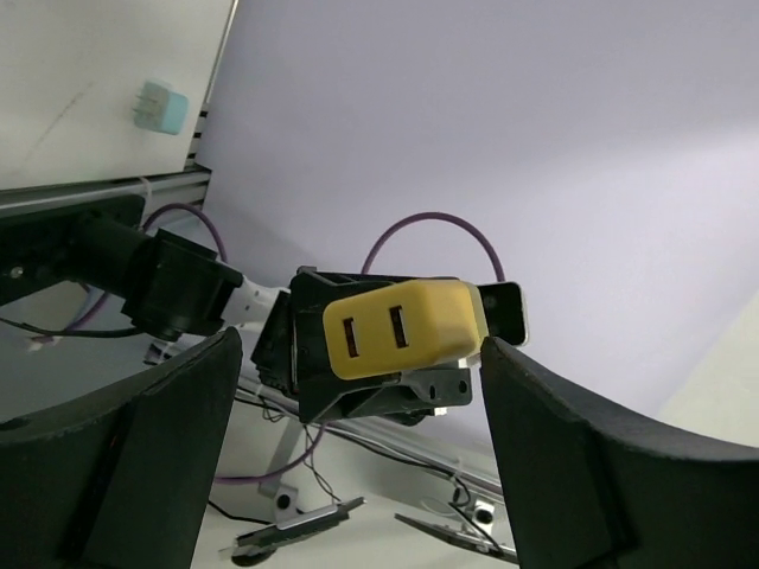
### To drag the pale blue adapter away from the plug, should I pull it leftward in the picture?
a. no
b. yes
b. yes

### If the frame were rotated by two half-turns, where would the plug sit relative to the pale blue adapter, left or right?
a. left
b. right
b. right

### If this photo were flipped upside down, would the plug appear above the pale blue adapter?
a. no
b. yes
b. yes

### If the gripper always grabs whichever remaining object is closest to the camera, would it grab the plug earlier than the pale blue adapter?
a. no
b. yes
b. yes

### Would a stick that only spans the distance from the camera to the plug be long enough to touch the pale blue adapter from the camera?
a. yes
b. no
b. no

